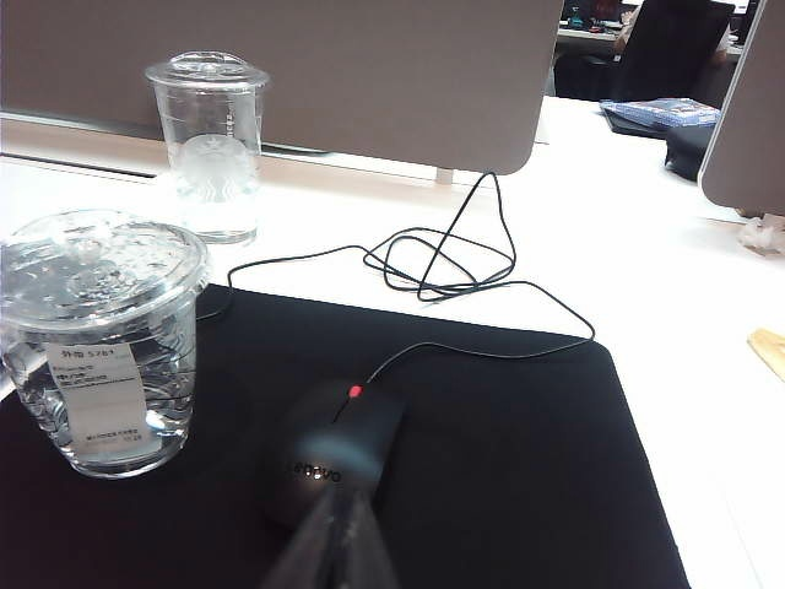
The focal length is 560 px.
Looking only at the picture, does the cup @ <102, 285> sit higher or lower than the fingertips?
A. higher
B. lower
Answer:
A. higher
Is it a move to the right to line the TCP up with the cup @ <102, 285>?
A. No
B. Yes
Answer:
A. No
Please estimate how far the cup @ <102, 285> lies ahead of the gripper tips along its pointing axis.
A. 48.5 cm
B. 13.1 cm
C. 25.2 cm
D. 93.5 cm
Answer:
B. 13.1 cm
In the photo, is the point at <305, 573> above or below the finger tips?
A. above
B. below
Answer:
B. below
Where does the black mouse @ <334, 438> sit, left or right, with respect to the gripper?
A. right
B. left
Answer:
B. left
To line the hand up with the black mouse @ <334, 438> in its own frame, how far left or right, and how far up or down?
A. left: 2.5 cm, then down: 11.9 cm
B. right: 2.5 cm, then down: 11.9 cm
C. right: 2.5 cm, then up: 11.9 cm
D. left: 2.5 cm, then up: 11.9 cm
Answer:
A. left: 2.5 cm, then down: 11.9 cm
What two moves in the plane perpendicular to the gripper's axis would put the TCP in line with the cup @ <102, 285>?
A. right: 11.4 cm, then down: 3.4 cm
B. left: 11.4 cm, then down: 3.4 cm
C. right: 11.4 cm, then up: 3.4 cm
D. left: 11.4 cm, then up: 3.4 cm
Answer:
B. left: 11.4 cm, then down: 3.4 cm
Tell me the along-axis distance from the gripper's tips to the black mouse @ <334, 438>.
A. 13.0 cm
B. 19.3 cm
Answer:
A. 13.0 cm
